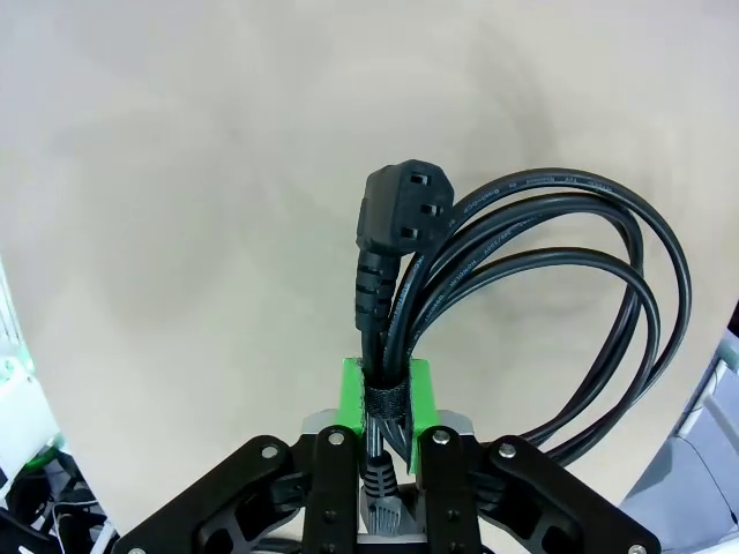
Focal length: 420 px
[INFO] estimated depth of the spot at pixel (86, 114): 20.1cm
[INFO] camera depth of the spot at pixel (162, 163): 21.4cm
[INFO] the spot at pixel (86, 114) to the spot at pixel (616, 100) dist: 31.3cm
[INFO] Euclidean the spot at pixel (162, 163)–the spot at pixel (573, 336): 27.6cm
[INFO] lens-to-spot at pixel (616, 100) distance: 18.3cm
